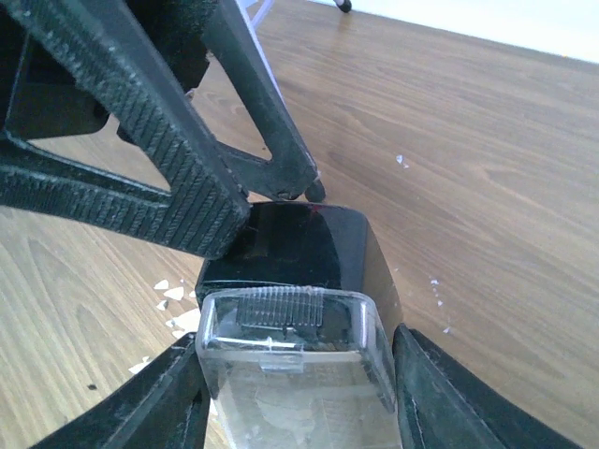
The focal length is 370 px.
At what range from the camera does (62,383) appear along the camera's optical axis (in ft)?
0.920

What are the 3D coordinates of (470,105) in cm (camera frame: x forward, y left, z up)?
(40.8, -19.0, 13.6)

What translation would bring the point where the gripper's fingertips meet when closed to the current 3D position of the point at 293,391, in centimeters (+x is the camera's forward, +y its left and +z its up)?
(-1.3, 0.2, -0.5)

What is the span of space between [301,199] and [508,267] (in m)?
0.184

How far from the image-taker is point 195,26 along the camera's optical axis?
11.5 cm

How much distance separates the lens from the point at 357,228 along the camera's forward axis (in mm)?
88

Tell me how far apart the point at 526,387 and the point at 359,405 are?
20.7 centimetres

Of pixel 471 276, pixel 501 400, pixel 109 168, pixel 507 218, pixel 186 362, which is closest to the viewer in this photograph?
pixel 501 400

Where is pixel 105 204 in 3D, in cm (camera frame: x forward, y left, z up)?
(7.5, 4.0, 0.4)

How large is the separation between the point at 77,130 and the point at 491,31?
1.835 ft

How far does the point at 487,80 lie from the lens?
0.429m

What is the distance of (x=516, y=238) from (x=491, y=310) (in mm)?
71

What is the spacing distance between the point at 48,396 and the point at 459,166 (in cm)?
40.2

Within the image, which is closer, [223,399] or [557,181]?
[223,399]

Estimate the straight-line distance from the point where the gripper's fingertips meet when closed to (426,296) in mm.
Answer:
208

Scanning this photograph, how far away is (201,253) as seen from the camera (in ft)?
0.253

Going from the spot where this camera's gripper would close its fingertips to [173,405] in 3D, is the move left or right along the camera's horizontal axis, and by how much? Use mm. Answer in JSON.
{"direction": "left", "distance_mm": 26}

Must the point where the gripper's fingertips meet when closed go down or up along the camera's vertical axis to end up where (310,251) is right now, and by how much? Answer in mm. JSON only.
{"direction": "up", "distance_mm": 27}

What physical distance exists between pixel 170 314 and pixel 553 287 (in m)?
0.298

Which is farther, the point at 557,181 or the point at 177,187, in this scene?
the point at 557,181

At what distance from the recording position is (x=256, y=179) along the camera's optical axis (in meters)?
0.123

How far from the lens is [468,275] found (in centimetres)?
28.4

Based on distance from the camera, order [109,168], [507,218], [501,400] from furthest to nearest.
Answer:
1. [109,168]
2. [507,218]
3. [501,400]

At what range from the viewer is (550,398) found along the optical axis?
0.740 feet

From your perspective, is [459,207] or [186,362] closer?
[186,362]

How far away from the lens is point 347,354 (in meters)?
0.073

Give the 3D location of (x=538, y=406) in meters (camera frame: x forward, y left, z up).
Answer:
(0.224, -0.147, -0.112)
